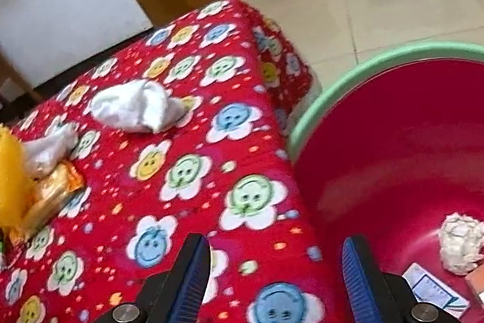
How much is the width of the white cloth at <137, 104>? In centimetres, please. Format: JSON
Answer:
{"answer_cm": 4.2}
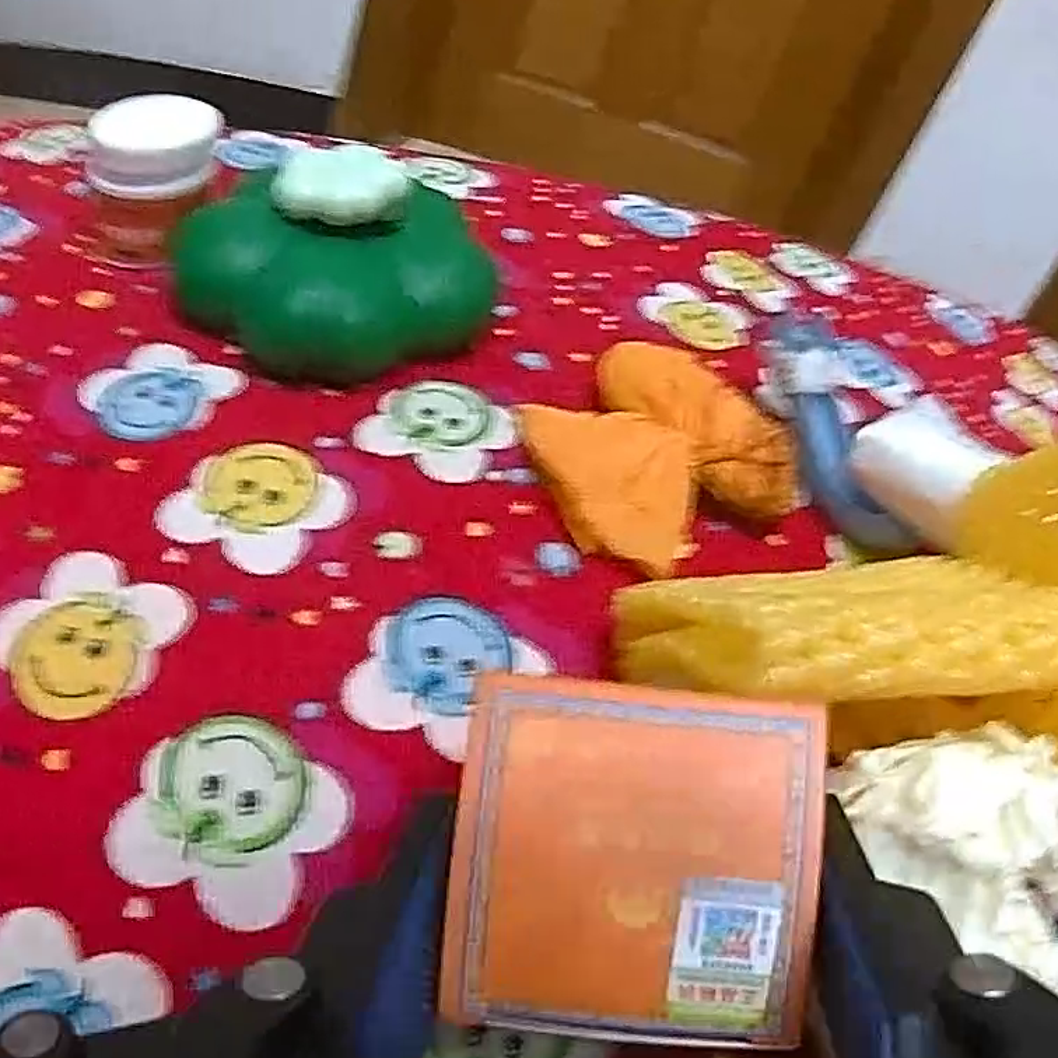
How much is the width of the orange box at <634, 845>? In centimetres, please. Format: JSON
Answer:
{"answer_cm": 4.5}
